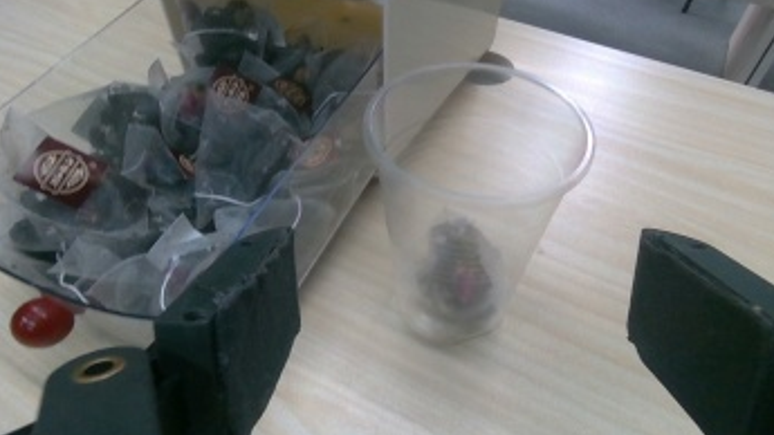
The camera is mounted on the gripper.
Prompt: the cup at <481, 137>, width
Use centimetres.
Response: Around 5.8 cm

